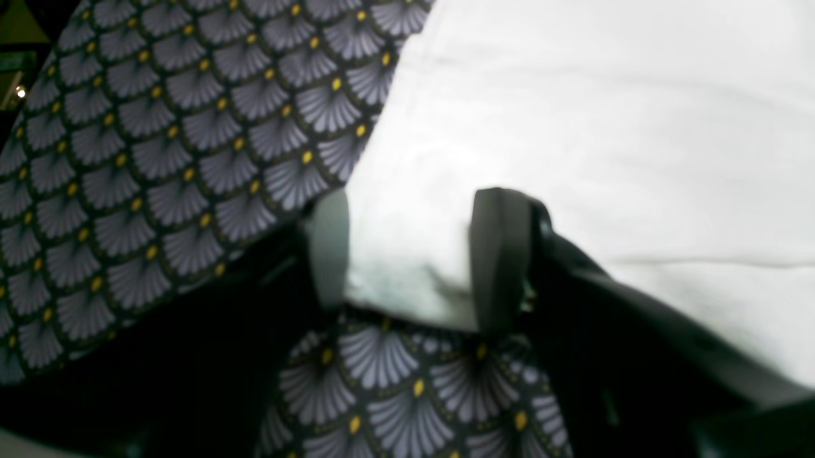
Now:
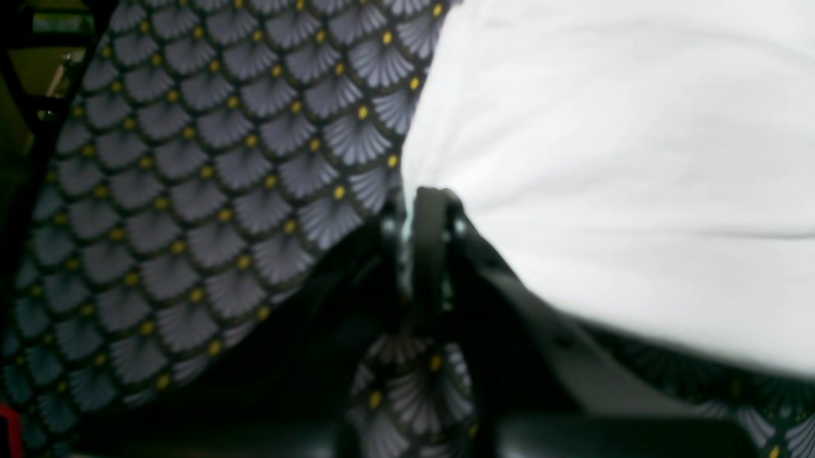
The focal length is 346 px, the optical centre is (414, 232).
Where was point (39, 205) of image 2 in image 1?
out of view
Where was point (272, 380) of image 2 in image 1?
on the gripper
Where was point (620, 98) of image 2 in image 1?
hidden
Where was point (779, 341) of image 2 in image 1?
out of view
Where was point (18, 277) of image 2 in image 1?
out of view
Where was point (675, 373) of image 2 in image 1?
out of view
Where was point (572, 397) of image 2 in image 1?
on the gripper
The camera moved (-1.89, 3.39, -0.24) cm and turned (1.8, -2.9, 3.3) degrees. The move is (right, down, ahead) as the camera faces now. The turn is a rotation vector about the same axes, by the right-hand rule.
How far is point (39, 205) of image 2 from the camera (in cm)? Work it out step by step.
Match in image 1: out of view, so can't triangulate
Depth by eye ≈ 19.7 cm
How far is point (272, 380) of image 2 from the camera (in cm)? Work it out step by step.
Match in image 1: it moves with the camera, so can't triangulate
Depth by eye ≈ 5.2 cm
